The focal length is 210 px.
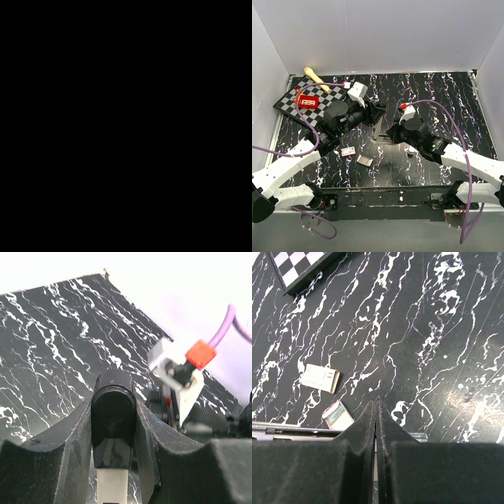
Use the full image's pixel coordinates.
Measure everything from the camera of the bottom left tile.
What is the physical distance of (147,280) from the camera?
0.755 m

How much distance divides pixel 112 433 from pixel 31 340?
0.486 m

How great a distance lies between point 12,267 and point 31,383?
1.145ft

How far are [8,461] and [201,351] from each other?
155 millimetres

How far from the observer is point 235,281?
22.94 inches

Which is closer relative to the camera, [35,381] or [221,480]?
[221,480]

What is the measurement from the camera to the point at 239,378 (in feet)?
2.263

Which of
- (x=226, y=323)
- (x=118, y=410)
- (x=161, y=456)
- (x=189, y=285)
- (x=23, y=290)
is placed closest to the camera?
(x=161, y=456)

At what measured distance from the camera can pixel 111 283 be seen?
80.5cm

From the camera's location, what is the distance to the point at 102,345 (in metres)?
0.608

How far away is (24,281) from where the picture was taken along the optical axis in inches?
24.24

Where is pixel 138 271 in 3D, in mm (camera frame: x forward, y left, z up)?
(765, -46, 397)

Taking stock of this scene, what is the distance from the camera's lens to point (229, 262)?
57.5 cm

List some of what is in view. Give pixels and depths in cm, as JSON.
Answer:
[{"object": "stapler", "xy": [112, 425], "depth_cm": 12.4}]

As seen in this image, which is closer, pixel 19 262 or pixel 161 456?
pixel 161 456

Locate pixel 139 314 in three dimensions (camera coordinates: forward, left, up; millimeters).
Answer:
(759, -49, 234)

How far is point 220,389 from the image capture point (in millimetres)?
694

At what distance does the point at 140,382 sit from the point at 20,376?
0.307 meters
